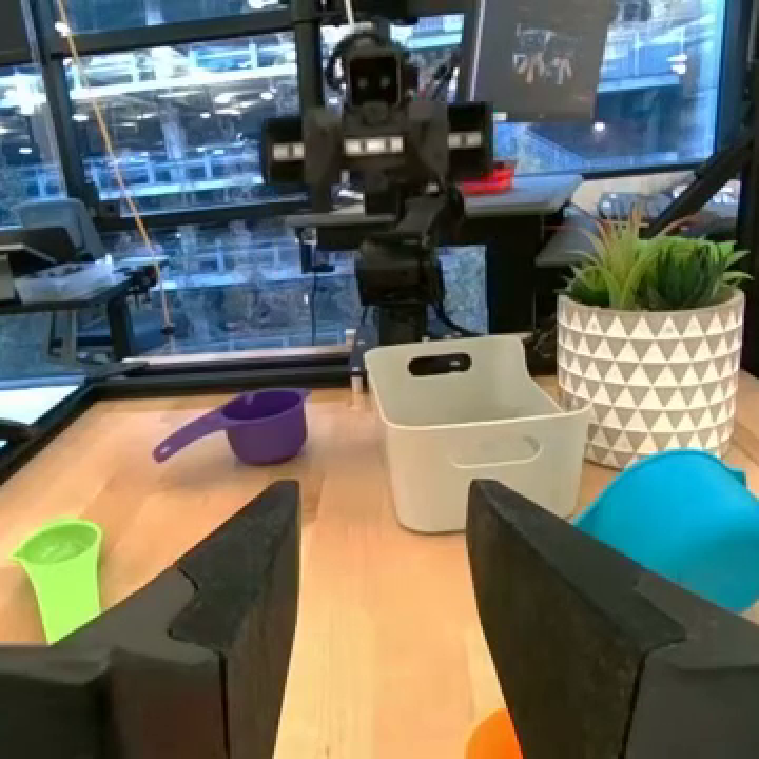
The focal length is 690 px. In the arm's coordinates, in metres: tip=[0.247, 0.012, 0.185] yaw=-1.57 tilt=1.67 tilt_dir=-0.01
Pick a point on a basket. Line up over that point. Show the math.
Basket: at (471, 431)
Going straight down, the gripper lands: below the picture
Gap right in the picture ~ 0.079 m
Gap up in the picture ~ 0.304 m
Picture right, in the arm's axes = (cos(yaw), sin(yaw)) = (cos(-1.57), sin(-1.57)) = (0.001, -1.000)
Picture up, in the arm's axes = (-sin(yaw), cos(yaw)) = (1.000, 0.001)
Move = gap right * picture right + gap up * picture up = 0.079 * (0.001, -1.000) + 0.304 * (1.000, 0.001) = (0.304, -0.079) m
Target = tip + move = (0.247, 0.012) + (0.304, -0.079) = (0.551, -0.067) m
Distance to move = sqrt(0.304**2 + (-0.079)**2) = 0.314 m
Lined up before the move (within 0.02 m)? 0.314 >= 0.02, so no
